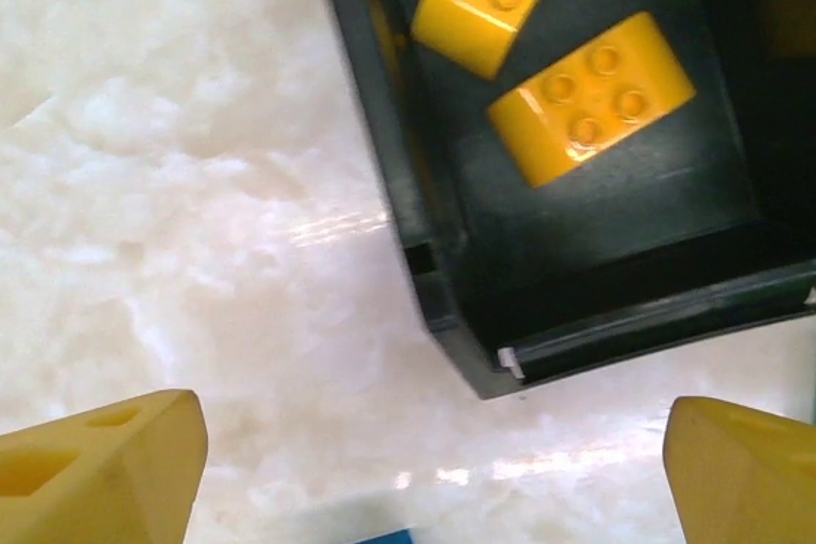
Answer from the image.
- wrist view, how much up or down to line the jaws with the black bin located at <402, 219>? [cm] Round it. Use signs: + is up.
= +1
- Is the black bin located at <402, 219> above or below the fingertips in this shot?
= above
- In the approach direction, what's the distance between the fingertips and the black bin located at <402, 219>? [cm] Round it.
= 5
